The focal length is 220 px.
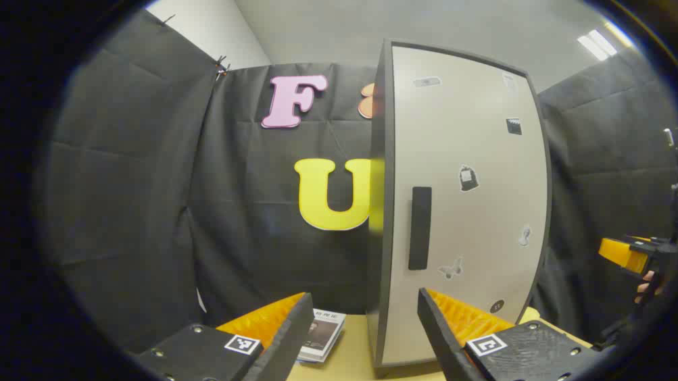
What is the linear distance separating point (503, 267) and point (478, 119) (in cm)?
31.6

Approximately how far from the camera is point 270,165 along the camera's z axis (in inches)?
34.23

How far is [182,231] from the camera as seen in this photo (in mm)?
724

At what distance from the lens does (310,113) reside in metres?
0.928

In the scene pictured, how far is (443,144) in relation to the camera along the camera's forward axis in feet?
1.010

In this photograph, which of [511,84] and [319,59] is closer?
[511,84]

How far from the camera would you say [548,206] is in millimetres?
284

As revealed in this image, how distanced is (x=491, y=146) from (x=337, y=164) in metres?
0.629

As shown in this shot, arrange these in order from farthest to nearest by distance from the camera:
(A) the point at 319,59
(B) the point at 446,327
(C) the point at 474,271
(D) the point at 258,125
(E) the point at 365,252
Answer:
(A) the point at 319,59 > (D) the point at 258,125 > (E) the point at 365,252 > (C) the point at 474,271 > (B) the point at 446,327

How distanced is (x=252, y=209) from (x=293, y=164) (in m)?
0.270

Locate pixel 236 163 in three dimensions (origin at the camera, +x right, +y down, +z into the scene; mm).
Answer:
(-452, -135, 869)

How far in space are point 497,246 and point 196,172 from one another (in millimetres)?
1102

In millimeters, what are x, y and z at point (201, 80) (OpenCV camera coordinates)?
(-769, -660, 838)

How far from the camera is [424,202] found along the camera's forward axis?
28.2 cm

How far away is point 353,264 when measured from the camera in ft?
2.610

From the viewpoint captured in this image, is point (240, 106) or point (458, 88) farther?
point (240, 106)

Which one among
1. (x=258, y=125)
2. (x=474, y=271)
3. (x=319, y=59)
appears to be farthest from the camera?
(x=319, y=59)

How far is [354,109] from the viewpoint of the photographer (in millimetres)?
927

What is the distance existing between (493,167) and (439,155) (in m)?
0.107

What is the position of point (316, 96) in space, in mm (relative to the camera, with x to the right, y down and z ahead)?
(-118, -507, 944)

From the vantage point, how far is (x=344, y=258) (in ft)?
2.623

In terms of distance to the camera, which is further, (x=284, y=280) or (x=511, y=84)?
(x=284, y=280)

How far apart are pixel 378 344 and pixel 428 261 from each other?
0.217 meters
